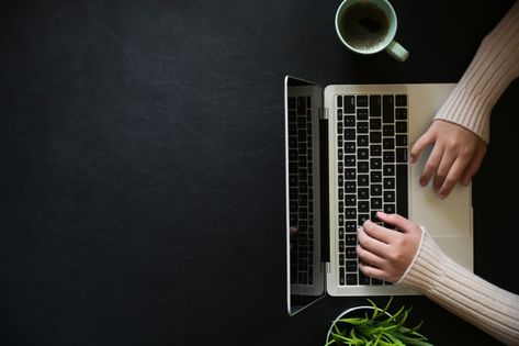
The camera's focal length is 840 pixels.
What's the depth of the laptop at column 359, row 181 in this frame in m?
Looks like 1.2 m.

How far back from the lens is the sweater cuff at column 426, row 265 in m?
It's roughly 1.2 m from the lens.

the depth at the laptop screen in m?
About 1.2 m.

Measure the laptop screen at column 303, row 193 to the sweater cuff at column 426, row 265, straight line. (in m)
It's about 0.2 m.

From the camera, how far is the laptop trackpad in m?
1.2 m.

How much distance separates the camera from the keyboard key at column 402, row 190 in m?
The keyboard key at column 402, row 190 sits about 1.2 m away.

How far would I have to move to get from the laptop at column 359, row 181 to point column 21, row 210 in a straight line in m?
I get 0.5 m.

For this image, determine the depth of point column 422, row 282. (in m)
Around 1.2 m.

